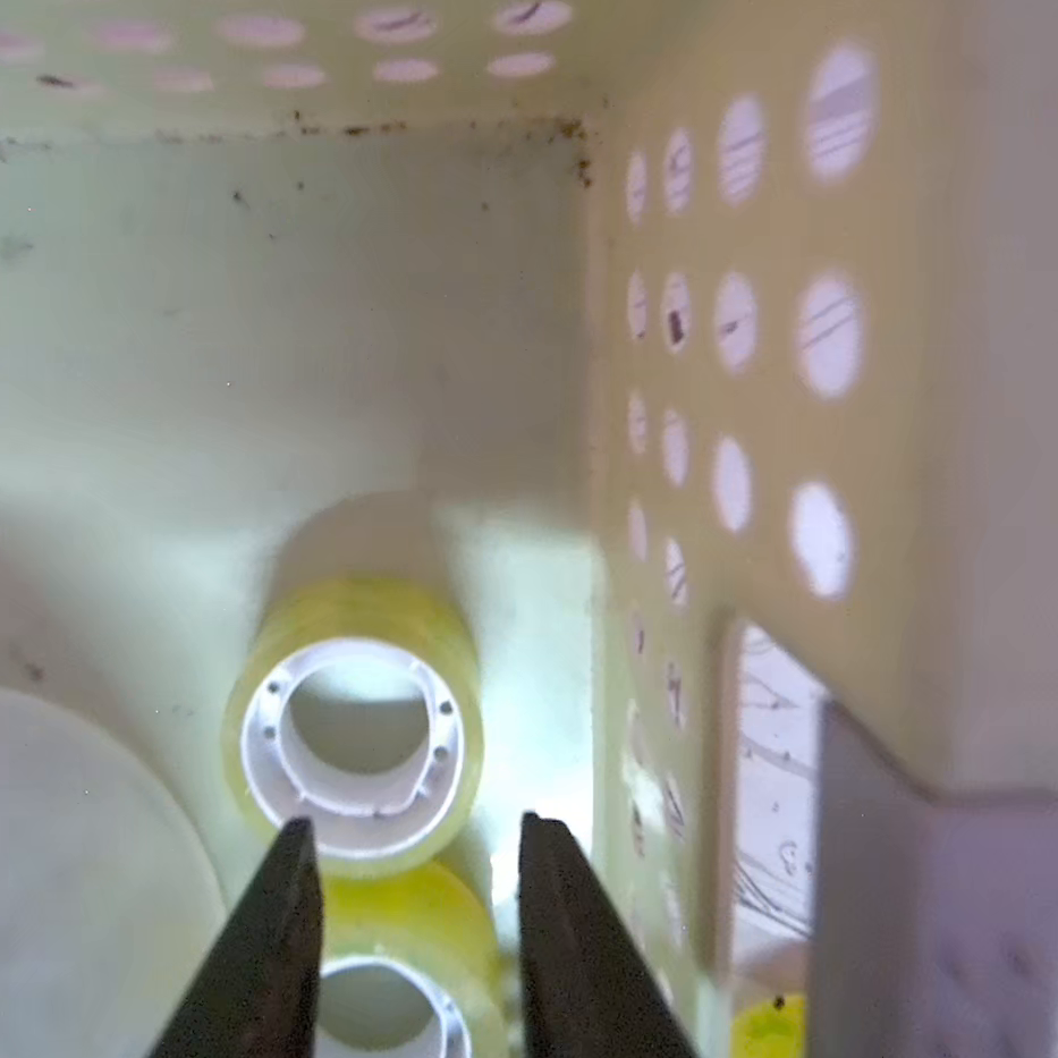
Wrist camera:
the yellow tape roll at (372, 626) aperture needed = 1.7 in
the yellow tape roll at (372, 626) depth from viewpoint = 4.8 in
